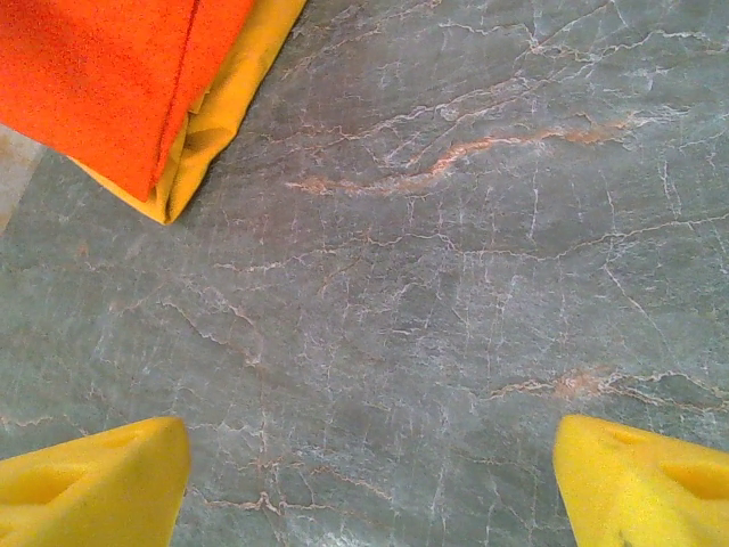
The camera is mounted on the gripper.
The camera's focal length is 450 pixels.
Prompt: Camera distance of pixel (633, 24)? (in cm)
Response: 18.2 centimetres

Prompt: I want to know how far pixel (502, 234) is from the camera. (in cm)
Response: 18.6 centimetres

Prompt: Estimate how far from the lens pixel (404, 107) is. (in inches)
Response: 9.1 inches

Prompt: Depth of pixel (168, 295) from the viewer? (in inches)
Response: 11.4 inches

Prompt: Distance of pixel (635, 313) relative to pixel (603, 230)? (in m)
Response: 0.033 metres

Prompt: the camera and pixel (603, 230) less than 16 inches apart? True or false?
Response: true

